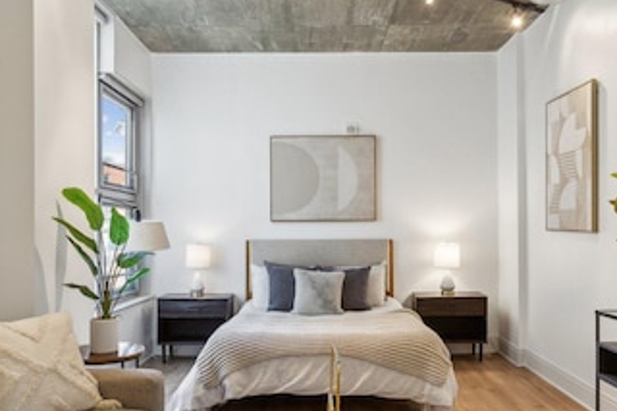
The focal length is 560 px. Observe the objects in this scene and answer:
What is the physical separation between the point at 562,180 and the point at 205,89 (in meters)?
3.43

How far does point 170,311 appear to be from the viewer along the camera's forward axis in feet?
16.7

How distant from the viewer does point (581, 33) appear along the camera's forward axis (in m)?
3.89

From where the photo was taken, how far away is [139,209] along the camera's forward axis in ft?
18.0

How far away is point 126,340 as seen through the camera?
4.69 m

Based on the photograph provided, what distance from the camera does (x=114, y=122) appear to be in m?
5.08

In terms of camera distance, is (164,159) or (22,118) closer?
(22,118)

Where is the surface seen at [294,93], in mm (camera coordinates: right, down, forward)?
(-132, -1102, 5620)

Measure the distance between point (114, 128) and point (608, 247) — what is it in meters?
4.09

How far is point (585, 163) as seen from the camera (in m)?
3.76

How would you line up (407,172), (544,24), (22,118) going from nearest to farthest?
(22,118) → (544,24) → (407,172)

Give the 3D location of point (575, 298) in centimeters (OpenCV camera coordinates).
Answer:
(195, 68, 395)

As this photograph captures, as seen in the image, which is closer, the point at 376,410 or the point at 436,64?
the point at 376,410

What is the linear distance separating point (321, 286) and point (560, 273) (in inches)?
74.5

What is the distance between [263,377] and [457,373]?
2.01m

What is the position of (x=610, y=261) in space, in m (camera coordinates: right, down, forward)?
(1.93, 0.36, 3.46)

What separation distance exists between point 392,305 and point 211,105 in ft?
8.72

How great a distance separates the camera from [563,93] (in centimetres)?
417

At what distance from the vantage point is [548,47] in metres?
4.45

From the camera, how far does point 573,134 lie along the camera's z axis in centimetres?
394

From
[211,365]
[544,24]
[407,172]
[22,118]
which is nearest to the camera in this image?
[22,118]

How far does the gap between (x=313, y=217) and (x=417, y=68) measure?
181 cm

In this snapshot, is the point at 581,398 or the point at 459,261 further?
the point at 459,261
